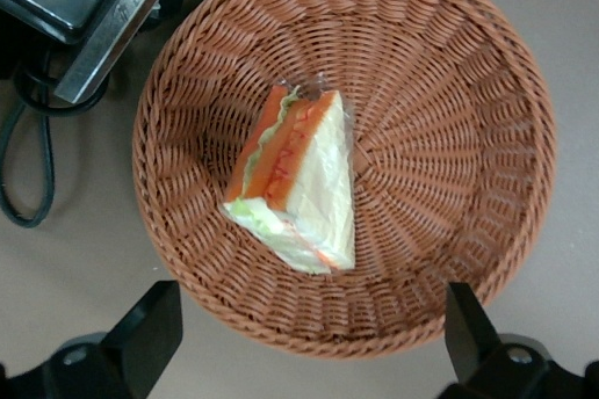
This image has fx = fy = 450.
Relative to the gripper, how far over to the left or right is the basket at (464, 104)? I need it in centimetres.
right 10.1 centimetres
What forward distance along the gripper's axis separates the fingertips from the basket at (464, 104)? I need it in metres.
0.193 metres
